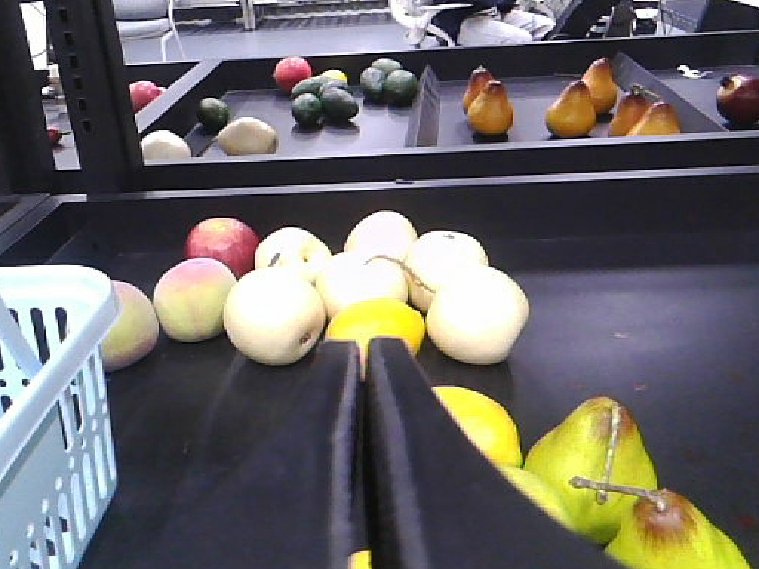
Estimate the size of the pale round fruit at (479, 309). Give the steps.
Physical span ≈ 7.9 cm
Opposite edges: (456, 357), (499, 271)
Span in pixels = √((499 − 456)² + (357 − 271)²) = 96 px
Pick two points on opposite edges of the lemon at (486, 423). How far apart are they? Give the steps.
Physical span ≈ 6.2 cm
Opposite edges: (454, 386), (520, 462)
Span in pixels = √((520 − 454)² + (462 − 386)²) = 101 px
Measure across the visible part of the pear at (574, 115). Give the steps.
Physical span ≈ 6.9 cm
Opposite edges: (557, 98), (589, 129)
Span in pixels = √((589 − 557)² + (129 − 98)²) = 45 px
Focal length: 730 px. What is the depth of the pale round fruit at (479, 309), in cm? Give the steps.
Depth = focal length × physical span ÷ span in pixels = 730 × 7.9 ÷ 96 = 60.1 cm
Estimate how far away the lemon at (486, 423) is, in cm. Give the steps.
Depth = focal length × physical span ÷ span in pixels = 730 × 6.2 ÷ 101 = 44.8 cm
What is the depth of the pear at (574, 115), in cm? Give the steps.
Depth = focal length × physical span ÷ span in pixels = 730 × 6.9 ÷ 45 = 111.9 cm
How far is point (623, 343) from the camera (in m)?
0.626
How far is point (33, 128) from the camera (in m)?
0.910
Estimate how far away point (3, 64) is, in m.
0.868
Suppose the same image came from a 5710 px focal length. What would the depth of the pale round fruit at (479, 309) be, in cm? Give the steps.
Depth = focal length × physical span ÷ span in pixels = 5710 × 7.9 ÷ 96 = 469.9 cm
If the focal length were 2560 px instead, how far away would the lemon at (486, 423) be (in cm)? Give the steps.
Depth = focal length × physical span ÷ span in pixels = 2560 × 6.2 ÷ 101 = 157.1 cm
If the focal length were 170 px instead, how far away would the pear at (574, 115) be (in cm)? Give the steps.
Depth = focal length × physical span ÷ span in pixels = 170 × 6.9 ÷ 45 = 26.1 cm
